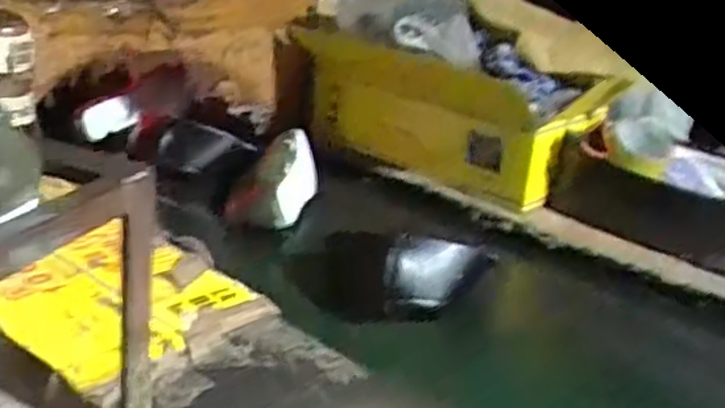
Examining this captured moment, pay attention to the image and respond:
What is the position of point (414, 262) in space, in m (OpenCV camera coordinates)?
(0.059, 0.066, 0.875)

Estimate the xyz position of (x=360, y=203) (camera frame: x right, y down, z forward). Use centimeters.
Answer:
(-0.3, -0.1, 130.7)

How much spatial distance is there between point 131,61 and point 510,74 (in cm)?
52.6

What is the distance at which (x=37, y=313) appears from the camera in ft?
2.38

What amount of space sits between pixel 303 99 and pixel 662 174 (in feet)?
1.93

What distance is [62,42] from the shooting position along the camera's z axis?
3.292ft

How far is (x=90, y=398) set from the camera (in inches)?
24.55

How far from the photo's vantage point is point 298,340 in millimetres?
752

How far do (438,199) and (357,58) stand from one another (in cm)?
27.4

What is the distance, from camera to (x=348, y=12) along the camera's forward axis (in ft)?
4.00

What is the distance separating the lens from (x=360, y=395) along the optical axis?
651 mm

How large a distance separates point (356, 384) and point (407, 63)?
629 mm

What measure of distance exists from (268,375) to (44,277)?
272 millimetres

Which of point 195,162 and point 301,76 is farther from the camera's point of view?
point 301,76

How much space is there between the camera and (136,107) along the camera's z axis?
1.29 meters

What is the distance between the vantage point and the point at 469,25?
1087 millimetres

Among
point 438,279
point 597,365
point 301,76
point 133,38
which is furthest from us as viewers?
point 301,76

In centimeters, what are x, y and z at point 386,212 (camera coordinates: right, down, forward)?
(4.0, 1.4, 125.8)

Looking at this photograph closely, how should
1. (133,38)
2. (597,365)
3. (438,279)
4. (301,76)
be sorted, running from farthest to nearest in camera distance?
(301,76)
(133,38)
(597,365)
(438,279)

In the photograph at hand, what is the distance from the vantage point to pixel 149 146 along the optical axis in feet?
3.76

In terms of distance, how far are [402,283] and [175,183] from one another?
0.42m

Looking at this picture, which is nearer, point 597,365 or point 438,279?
point 438,279
